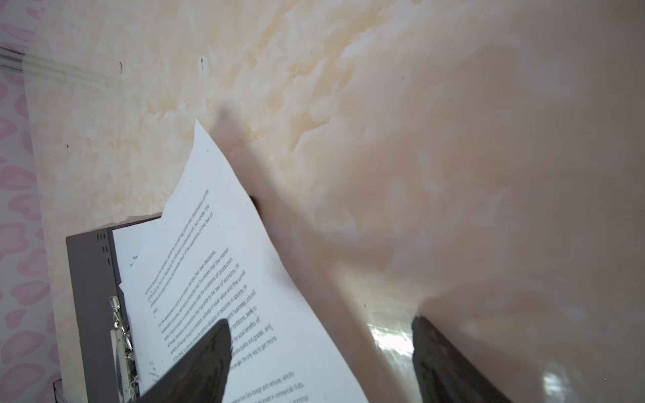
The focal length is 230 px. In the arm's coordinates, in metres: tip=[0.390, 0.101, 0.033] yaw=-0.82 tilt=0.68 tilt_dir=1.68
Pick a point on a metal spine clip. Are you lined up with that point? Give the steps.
Metal spine clip: pixel (122, 342)
Where the gripper would land if it went straight down: (344, 304)
Gap right in the image ≈ -0.251 m
Gap up in the image ≈ -0.099 m
Image right, in the arm's axes = (cos(yaw), sin(yaw)) = (cos(-0.82), sin(-0.82)) = (0.682, -0.731)
Image up, in the arm's axes = (-sin(yaw), cos(yaw)) = (0.731, 0.682)
Move = gap right · image right + gap up · image up = -0.251 · (0.682, -0.731) + (-0.099) · (0.731, 0.682) = (-0.244, 0.116) m
Goal = tip + move = (0.390, 0.101) + (-0.244, 0.116) = (0.146, 0.217) m
Distance to move = √((-0.244)² + 0.116²) = 0.270 m
Lined up (within 0.02 m)? 0.270 ≥ 0.02, so no
